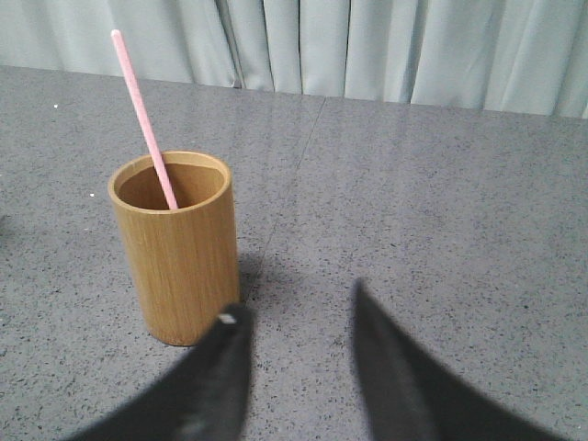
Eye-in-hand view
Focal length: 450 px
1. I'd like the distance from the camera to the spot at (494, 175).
22.3 inches
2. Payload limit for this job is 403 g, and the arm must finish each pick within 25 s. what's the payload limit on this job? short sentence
The payload limit is 403 g.
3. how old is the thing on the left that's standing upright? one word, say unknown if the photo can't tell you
Unknown
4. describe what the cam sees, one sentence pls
A tan, wood-like cup with a thin pink stick in it stands on a speckled grey surface in front of a pale panelled backdrop, with blurry dark gripper fingers at the bottom.
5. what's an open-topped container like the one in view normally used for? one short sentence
It's normally used to hold things such as utensils, straws or drinks.
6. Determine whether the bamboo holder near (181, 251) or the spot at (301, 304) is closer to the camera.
the bamboo holder near (181, 251)
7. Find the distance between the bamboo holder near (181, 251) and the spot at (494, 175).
16.8 inches
